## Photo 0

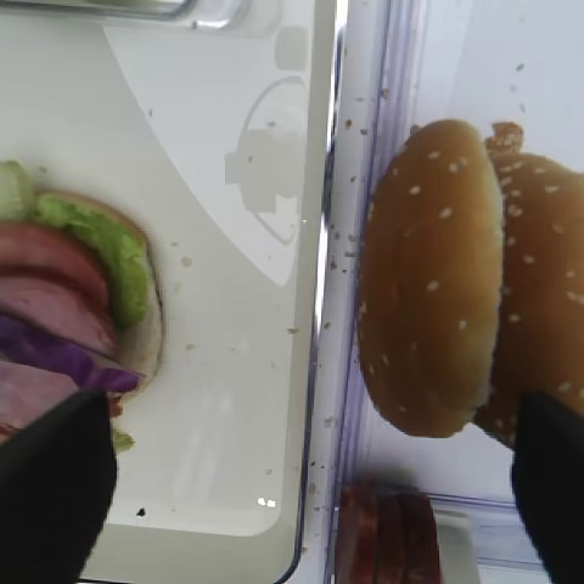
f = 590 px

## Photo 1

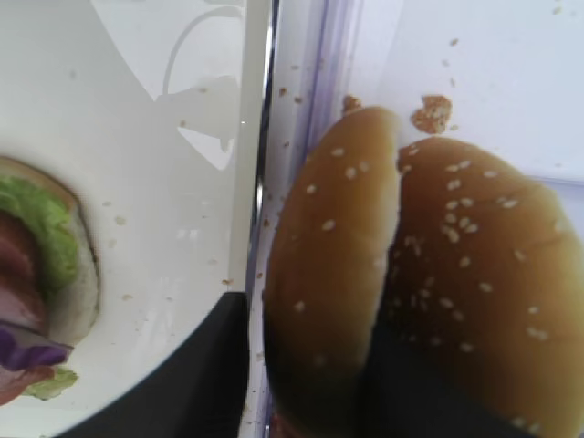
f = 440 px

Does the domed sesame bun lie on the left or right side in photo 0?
right
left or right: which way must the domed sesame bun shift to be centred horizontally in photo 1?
left
